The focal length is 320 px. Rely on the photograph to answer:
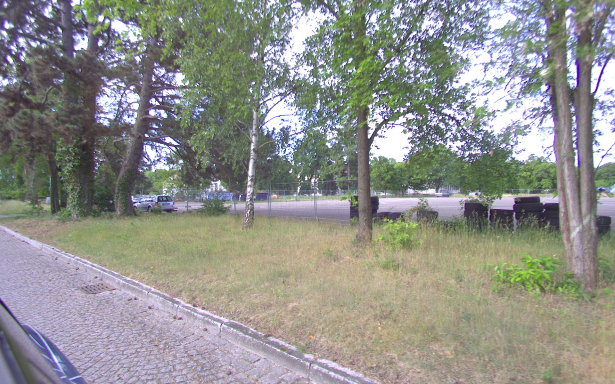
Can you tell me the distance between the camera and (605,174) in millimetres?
3953

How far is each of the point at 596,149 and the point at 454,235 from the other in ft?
15.2

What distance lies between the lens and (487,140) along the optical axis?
26.1 feet

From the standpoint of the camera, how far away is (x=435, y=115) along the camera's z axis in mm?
6967

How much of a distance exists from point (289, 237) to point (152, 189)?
58.0 metres

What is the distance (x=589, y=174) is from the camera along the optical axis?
3877 mm

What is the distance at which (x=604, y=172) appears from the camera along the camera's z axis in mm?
3883

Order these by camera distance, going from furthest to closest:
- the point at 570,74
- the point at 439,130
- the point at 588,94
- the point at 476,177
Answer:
the point at 476,177 → the point at 439,130 → the point at 588,94 → the point at 570,74

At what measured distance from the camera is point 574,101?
3.85 m

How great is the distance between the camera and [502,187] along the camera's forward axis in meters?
7.06

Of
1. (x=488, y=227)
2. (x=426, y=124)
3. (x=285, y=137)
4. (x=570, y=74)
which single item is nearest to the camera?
(x=570, y=74)

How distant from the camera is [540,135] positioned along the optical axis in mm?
5509

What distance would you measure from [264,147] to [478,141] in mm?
6515

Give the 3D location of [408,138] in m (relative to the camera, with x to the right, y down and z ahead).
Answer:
(2.37, -1.15, 7.18)

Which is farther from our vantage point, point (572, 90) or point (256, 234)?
point (256, 234)

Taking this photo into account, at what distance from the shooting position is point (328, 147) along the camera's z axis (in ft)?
33.6

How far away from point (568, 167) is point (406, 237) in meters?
2.64

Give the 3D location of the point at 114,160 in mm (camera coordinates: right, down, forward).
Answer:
(-12975, -2073, 22068)

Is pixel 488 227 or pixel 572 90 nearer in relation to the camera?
pixel 572 90

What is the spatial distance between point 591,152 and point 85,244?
35.2 ft

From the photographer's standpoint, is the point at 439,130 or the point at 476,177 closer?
the point at 439,130

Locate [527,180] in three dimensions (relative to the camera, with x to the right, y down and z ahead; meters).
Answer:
(5.89, -0.28, 8.38)

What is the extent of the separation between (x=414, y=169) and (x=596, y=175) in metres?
3.88
